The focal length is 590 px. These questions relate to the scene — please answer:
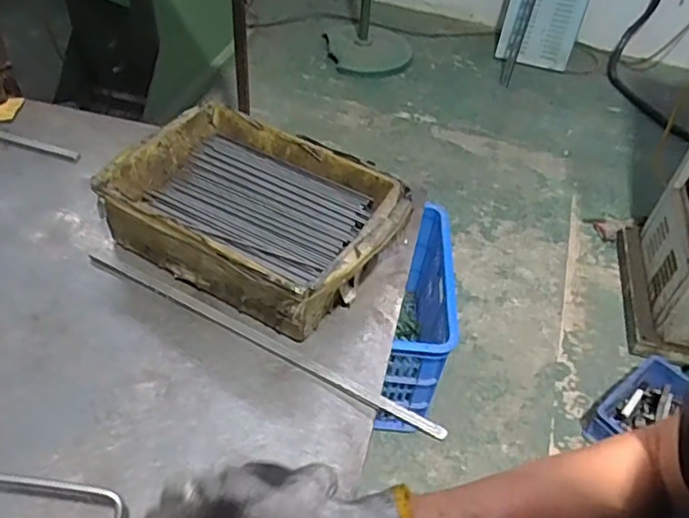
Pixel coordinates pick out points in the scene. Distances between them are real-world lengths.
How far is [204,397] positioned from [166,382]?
0.113 ft

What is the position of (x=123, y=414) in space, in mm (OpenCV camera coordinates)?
(-170, 120, 456)

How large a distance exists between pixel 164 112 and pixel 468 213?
116.3 cm

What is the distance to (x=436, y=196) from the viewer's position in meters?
1.771

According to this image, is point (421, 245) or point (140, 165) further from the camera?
point (421, 245)

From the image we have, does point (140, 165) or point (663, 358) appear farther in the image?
point (663, 358)

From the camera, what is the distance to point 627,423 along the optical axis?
1.237m

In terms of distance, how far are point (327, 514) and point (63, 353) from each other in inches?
11.27

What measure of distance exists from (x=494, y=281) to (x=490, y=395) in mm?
355

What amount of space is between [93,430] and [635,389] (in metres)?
1.214

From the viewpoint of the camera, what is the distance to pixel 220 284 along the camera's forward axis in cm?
52.3

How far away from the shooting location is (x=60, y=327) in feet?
1.656

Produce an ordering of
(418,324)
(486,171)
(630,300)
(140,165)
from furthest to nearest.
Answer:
(486,171) → (630,300) → (418,324) → (140,165)

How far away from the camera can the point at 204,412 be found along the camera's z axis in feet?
1.528

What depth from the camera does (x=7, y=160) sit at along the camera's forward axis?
2.136ft

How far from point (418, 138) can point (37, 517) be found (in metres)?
1.720

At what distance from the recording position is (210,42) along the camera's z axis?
2018mm

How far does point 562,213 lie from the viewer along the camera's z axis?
5.840 feet

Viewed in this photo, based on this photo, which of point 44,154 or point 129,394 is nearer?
point 129,394

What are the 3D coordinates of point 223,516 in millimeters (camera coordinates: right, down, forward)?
(-61, 129, 295)

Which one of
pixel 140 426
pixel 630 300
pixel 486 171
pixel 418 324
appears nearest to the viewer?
pixel 140 426

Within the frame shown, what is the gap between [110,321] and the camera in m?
0.513

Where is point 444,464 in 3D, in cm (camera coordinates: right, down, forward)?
(20.4, 41.7, 119.6)
